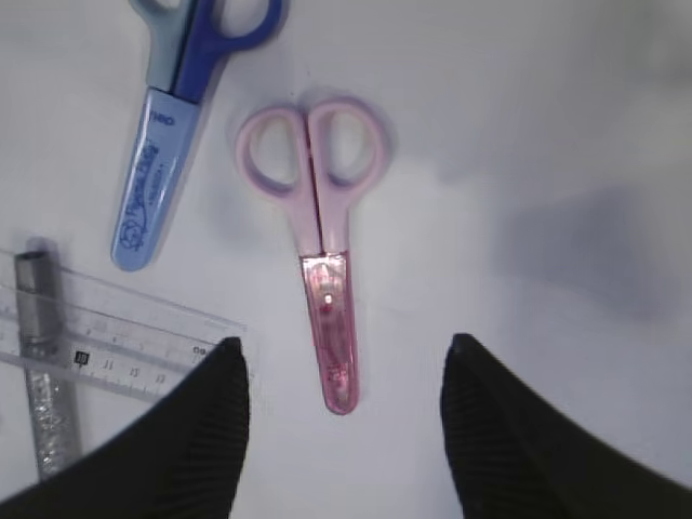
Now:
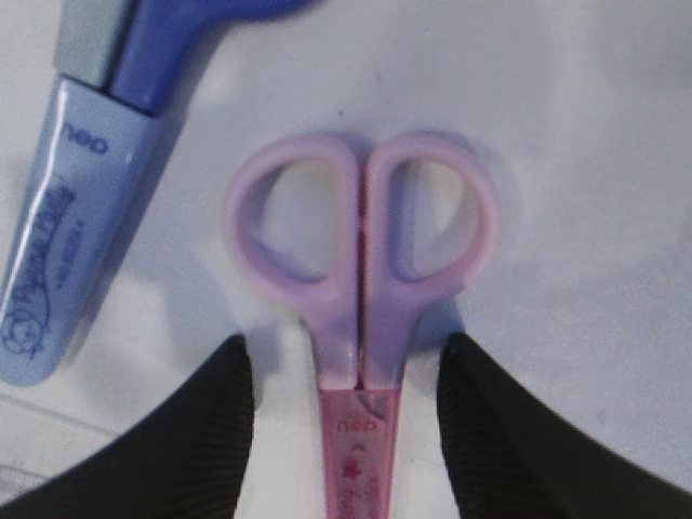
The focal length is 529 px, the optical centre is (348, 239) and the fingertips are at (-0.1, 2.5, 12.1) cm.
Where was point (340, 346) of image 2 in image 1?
[308, 228]
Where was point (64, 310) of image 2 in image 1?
[154, 218]
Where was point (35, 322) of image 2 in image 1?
[138, 227]
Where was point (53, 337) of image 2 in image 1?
[149, 235]
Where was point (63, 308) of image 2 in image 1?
[153, 217]
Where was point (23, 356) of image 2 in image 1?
[131, 249]
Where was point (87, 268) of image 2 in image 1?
[165, 192]
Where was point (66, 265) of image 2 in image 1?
[154, 190]
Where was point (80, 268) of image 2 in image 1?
[162, 191]
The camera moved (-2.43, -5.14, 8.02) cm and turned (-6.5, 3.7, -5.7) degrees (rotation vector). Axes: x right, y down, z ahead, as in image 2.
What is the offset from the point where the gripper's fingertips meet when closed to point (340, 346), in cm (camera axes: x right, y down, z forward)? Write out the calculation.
Same point in image 1: (308, 228)
Lens distortion: small
Without the rotation = (308, 228) rotated by (6.5, -3.7, 5.7) degrees = (277, 162)
Parallax in y = 162 − 346 = -184 px
Pixels from centre = 162 − 239 = -77 px
Depth = (focal length × move down − pixels from centre × move ahead) / parallax = (529 × (-5.14) − (-77) × 8.02) / (-184) = (-2719.06 − (-617.54)) / (-184) = -2101.52 / (-184) = 11.4 cm
Right of the camera = (x − centre x) × depth / focal length = (340 − 348) × 11.4 / 529 = -0.2 cm
Down from the camera = (y − centre y) × depth / focal length = (346 − 239) × 11.4 / 529 = 2.3 cm
Offset = (right, down, depth) − fingertips = (-0.2, 2.3, 11.4) − (-0.1, 2.5, 12.1) = (-0.1, -0.2, -0.7) cm
Between the fingers? yes
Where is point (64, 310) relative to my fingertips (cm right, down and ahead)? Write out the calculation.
Same point in image 1: (154, 218)
Lens distortion: small
Without the rotation = (154, 218) rotated by (6.5, -3.7, 5.7) degrees = (118, 134)
Parallax in y = 134 − 310 = -176 px
Pixels from centre = 134 − 239 = -105 px
Depth = (focal length × move down − pixels from centre × move ahead) / parallax = (529 × (-5.14) − (-105) × 8.02) / (-176) = (-2719.06 − (-842.1)) / (-176) = -1876.96 / (-176) = 10.7 cm
Right of the camera = (x − centre x) × depth / focal length = (64 − 348) × 10.7 / 529 = -5.7 cm
Down from the camera = (y − centre y) × depth / focal length = (310 − 239) × 10.7 / 529 = 1.4 cm
Offset = (right, down, depth) − fingertips = (-5.7, 1.4, 10.7) − (-0.1, 2.5, 12.1) = (-5.6, -1.1, -1.4) cm
Between the fingers? no
